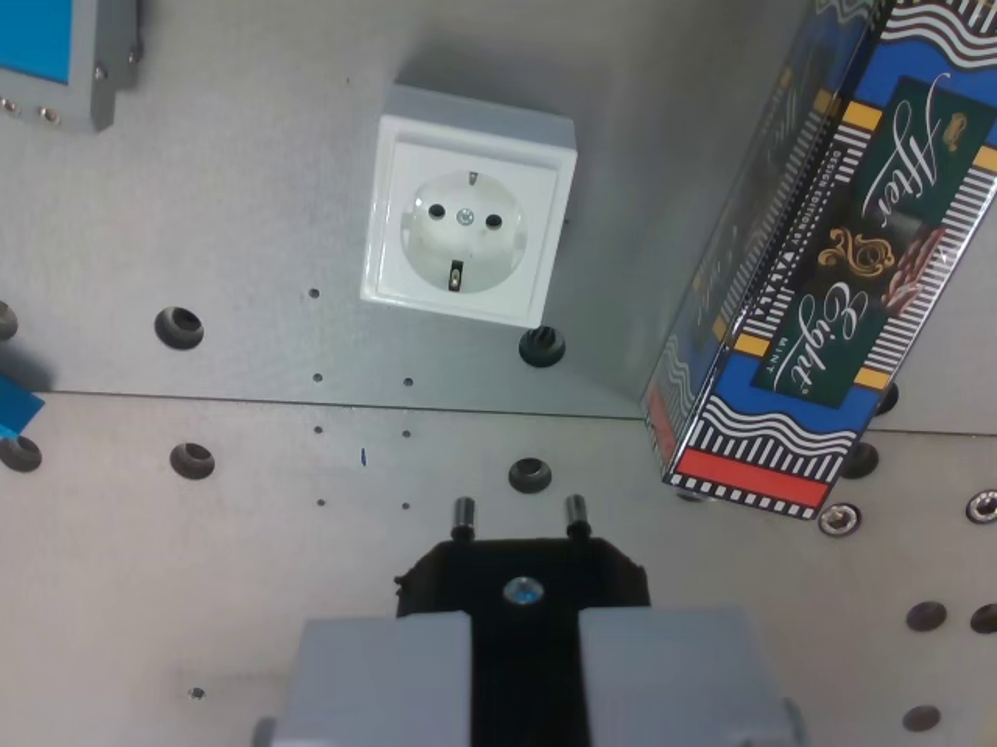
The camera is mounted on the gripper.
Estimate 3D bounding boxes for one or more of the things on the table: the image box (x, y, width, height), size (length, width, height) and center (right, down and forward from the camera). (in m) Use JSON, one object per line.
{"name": "white power socket", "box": [361, 86, 215, 242], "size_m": [0.060, 0.058, 0.050], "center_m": [-0.010, -0.057, 0.317]}

